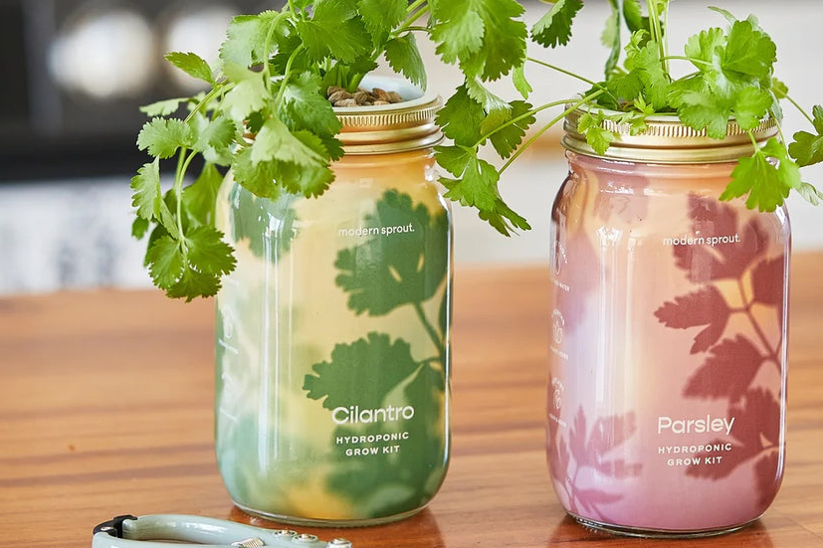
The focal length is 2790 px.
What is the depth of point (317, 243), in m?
1.094
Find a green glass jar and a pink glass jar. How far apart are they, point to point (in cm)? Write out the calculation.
Green glass jar: pixel (338, 332), depth ≈ 110.1 cm
Pink glass jar: pixel (664, 337), depth ≈ 109.4 cm
Difference in the image plane ≈ 12.8 cm
Depth difference = 110.1 − 109.4 = 0.7 cm
Straight-line distance = √(difference in the image plane² + depth difference²) = √(12.8² + 0.7²) = 12.8 cm
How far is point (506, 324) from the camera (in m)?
1.423
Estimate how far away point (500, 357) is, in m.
1.367
